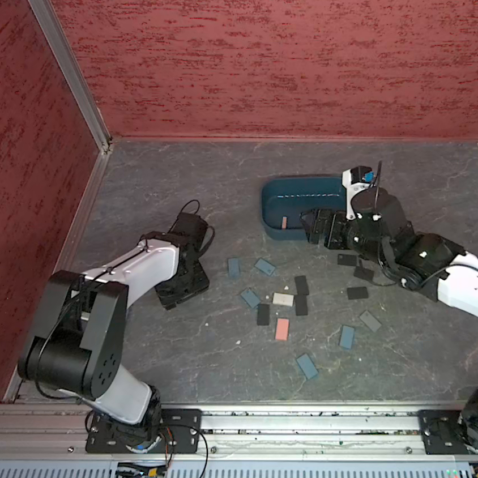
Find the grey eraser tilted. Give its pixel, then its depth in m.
(366, 317), 0.891 m
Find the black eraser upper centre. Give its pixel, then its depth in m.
(301, 281), 0.948 m
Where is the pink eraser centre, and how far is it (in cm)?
(282, 324), 88.1 cm
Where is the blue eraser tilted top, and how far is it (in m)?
(264, 265), 0.969 m
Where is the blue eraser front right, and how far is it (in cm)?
(348, 333), 86.6 cm
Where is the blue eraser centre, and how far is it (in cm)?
(250, 298), 91.7 cm
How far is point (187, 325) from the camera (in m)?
0.89
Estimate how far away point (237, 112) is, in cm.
118.6
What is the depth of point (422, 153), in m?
1.21
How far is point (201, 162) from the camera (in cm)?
118.8
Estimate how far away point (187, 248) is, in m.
0.70
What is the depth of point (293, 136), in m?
1.26
